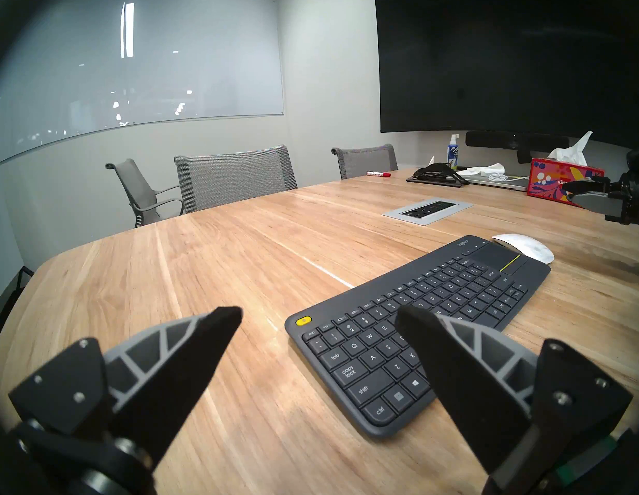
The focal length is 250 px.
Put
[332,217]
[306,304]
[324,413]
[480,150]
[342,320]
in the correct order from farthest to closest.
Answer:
[480,150], [332,217], [306,304], [342,320], [324,413]

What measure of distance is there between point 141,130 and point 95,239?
1.06 m

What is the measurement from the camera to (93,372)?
50 millimetres

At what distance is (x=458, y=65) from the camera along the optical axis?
105.5 centimetres

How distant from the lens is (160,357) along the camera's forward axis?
7.0 cm

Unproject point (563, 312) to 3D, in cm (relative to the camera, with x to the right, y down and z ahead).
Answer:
(27.7, 7.5, 23.6)

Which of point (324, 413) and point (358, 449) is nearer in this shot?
point (358, 449)

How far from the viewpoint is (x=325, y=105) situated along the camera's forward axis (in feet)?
6.89

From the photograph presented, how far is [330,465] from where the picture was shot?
0.14 metres

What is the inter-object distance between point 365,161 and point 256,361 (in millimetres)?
1265

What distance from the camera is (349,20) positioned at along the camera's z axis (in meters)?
1.60

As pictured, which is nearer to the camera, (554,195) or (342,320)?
(342,320)

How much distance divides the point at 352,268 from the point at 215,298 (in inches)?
7.66

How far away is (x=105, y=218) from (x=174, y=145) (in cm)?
90.3

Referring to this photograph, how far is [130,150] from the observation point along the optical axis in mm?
1960

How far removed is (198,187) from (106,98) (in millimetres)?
1893

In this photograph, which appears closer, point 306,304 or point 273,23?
point 306,304

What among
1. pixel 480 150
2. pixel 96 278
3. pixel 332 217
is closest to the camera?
pixel 96 278

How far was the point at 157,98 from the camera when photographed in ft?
6.38

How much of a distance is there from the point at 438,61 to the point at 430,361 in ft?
5.08

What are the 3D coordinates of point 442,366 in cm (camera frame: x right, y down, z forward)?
(4.0, 3.9, 7.7)

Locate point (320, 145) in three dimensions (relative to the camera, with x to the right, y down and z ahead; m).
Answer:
(0.008, -0.970, 2.329)

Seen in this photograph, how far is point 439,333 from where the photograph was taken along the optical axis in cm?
8.1
